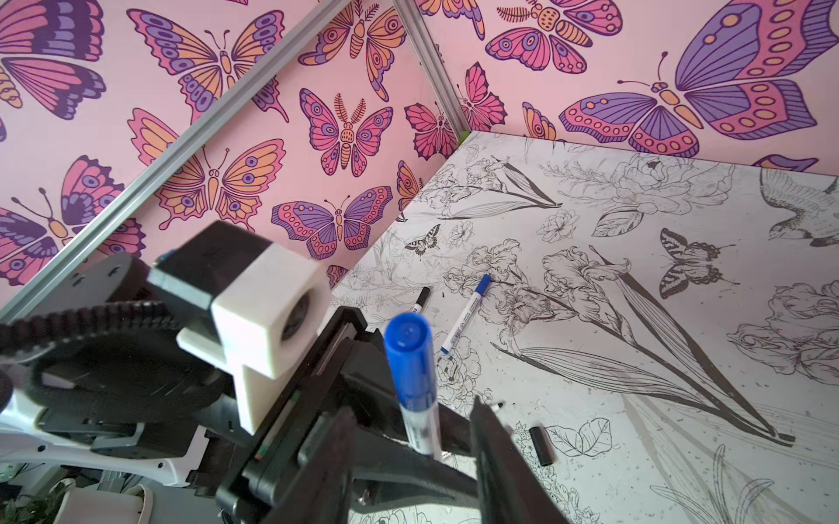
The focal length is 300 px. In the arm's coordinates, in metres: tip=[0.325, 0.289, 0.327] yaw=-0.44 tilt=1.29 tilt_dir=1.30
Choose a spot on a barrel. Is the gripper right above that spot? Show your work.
Barrel: pixel (422, 431)
Going straight down, the gripper lands at: (420, 430)
Offset right in the image ≈ -0.005 m
Offset up in the image ≈ 0.003 m
Image right, in the arm's axes = (cos(yaw), sin(yaw)) = (cos(-0.44), sin(-0.44)) = (0.905, -0.426)
Image up, in the arm's axes = (-sin(yaw), cos(yaw)) = (0.426, 0.905)
Move = offset right · image right + offset up · image up = -0.005 · (0.905, -0.426) + 0.003 · (0.426, 0.905) = (-0.003, 0.005) m
Target = tip + move = (0.325, 0.289) + (-0.003, 0.005) = (0.322, 0.294) m
Length of the move = √((-0.003)² + 0.005²) = 0.006 m
Lined up (within 0.02 m)? 0.006 < 0.02, so yes
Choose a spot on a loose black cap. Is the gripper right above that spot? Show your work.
Loose black cap: pixel (541, 446)
Going straight down, the gripper lands at: (420, 430)
Offset right in the image ≈ -0.009 m, ignoring height (the point only appears right of the landing spot because of the viewpoint)
Offset up in the image ≈ 0.057 m, ignoring height (the point only appears below the landing spot because of the viewpoint)
Image right, in the arm's axes = (cos(yaw), sin(yaw)) = (cos(-0.44), sin(-0.44)) = (0.905, -0.426)
Image up, in the arm's axes = (-sin(yaw), cos(yaw)) = (0.426, 0.905)
Move = offset right · image right + offset up · image up = -0.009 · (0.905, -0.426) + 0.057 · (0.426, 0.905) = (0.016, 0.055) m
Target = tip + move = (0.325, 0.289) + (0.016, 0.055) = (0.341, 0.344) m
Length of the move = √(0.016² + 0.055²) = 0.057 m
Lined up (within 0.02 m)? 0.057 ≥ 0.02, so no
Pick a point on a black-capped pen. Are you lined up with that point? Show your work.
Black-capped pen: pixel (420, 301)
Going straight down, the gripper lands at: (420, 430)
Offset right in the image ≈ -0.150 m
Offset up in the image ≈ 0.288 m
Image right, in the arm's axes = (cos(yaw), sin(yaw)) = (cos(-0.44), sin(-0.44)) = (0.905, -0.426)
Image up, in the arm's axes = (-sin(yaw), cos(yaw)) = (0.426, 0.905)
Move = offset right · image right + offset up · image up = -0.150 · (0.905, -0.426) + 0.288 · (0.426, 0.905) = (-0.013, 0.325) m
Target = tip + move = (0.325, 0.289) + (-0.013, 0.325) = (0.312, 0.614) m
Length of the move = √((-0.013)² + 0.325²) = 0.325 m
Lined up (within 0.02 m)? 0.325 ≥ 0.02, so no
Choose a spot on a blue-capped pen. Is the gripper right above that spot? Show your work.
Blue-capped pen: pixel (468, 312)
Going straight down, the gripper lands at: (420, 430)
Offset right in the image ≈ -0.065 m, ignoring height (the point only appears right of the landing spot because of the viewpoint)
Offset up in the image ≈ 0.237 m
Image right, in the arm's axes = (cos(yaw), sin(yaw)) = (cos(-0.44), sin(-0.44)) = (0.905, -0.426)
Image up, in the arm's axes = (-sin(yaw), cos(yaw)) = (0.426, 0.905)
Move = offset right · image right + offset up · image up = -0.065 · (0.905, -0.426) + 0.237 · (0.426, 0.905) = (0.042, 0.242) m
Target = tip + move = (0.325, 0.289) + (0.042, 0.242) = (0.367, 0.531) m
Length of the move = √(0.042² + 0.242²) = 0.246 m
Lined up (within 0.02 m)? 0.246 ≥ 0.02, so no
